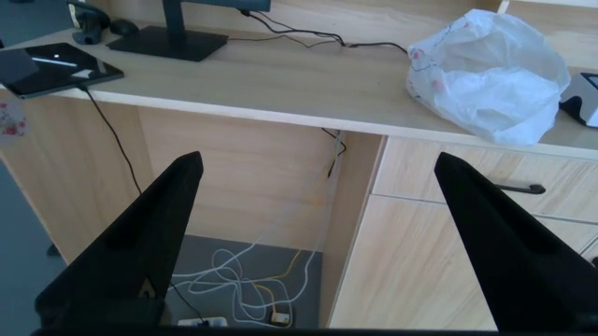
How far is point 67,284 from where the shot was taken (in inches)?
2.70

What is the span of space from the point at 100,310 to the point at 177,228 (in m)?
0.04

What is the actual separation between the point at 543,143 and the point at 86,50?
35.28 inches

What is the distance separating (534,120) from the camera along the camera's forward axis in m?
0.45

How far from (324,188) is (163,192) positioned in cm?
111.0

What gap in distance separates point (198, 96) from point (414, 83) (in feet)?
1.22

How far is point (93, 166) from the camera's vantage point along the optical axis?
0.90 m

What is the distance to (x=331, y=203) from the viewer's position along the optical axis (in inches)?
48.98

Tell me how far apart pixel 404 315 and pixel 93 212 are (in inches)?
37.36

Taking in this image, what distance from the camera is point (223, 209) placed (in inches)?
52.53

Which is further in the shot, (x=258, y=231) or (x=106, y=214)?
(x=258, y=231)

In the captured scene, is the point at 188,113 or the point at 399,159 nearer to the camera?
the point at 399,159

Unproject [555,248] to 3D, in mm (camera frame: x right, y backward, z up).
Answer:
(68, -83, -20)

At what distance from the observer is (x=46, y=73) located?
534 mm

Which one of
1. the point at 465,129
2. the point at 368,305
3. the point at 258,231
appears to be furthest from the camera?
the point at 258,231

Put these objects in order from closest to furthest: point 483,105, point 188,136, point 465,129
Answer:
point 483,105 → point 465,129 → point 188,136

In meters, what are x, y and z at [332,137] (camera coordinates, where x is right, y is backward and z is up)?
(0.108, -1.055, 0.123)

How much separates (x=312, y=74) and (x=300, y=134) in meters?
0.40

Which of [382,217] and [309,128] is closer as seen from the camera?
[382,217]

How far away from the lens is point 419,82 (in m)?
0.52

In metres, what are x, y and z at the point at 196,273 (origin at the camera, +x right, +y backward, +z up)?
(-0.436, -1.300, -0.418)

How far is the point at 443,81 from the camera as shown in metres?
0.47

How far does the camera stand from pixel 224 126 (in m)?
1.07
